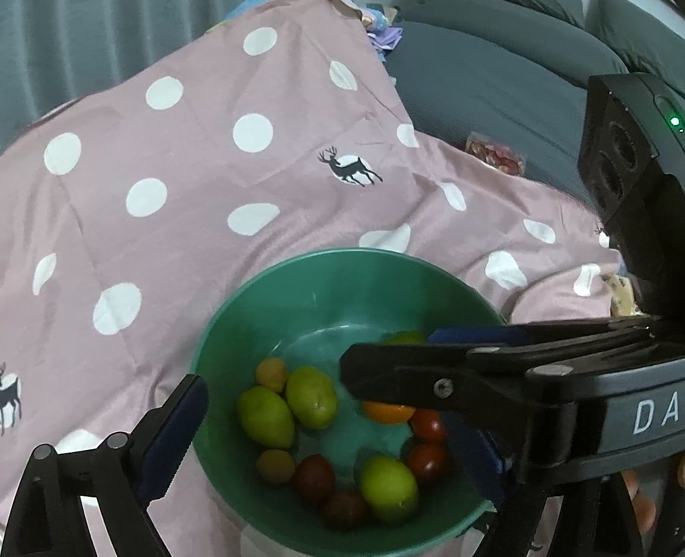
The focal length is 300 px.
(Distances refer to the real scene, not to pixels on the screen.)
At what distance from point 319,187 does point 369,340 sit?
274mm

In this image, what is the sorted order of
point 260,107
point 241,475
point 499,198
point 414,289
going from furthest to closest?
point 499,198 → point 260,107 → point 414,289 → point 241,475

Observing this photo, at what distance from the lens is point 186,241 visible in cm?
33.7

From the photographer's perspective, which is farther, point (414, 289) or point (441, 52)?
point (441, 52)

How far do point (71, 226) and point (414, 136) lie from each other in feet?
2.065

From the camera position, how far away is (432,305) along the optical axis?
0.235 metres

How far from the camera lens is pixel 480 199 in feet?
1.662

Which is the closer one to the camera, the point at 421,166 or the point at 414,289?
the point at 414,289

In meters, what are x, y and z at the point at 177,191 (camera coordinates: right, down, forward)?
(-0.245, -0.135, 0.394)

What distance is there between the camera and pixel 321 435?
7.90 inches

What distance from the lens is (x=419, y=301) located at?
0.788 feet

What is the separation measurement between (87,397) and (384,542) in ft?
0.896

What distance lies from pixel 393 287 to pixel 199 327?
178 mm

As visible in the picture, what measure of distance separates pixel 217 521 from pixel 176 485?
0.136 feet

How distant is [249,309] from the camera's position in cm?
20.6

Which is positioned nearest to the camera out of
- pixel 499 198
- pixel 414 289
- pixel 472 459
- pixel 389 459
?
pixel 472 459

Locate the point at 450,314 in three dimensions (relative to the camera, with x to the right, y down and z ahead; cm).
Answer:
(8.5, 2.7, 22.5)

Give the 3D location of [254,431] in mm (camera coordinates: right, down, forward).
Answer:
(-57, 101, 177)

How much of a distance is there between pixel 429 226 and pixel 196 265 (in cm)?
29.4

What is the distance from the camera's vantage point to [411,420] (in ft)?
0.660

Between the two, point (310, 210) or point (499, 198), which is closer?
point (310, 210)

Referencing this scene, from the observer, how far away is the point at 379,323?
260 millimetres

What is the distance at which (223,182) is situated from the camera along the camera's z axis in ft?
1.377
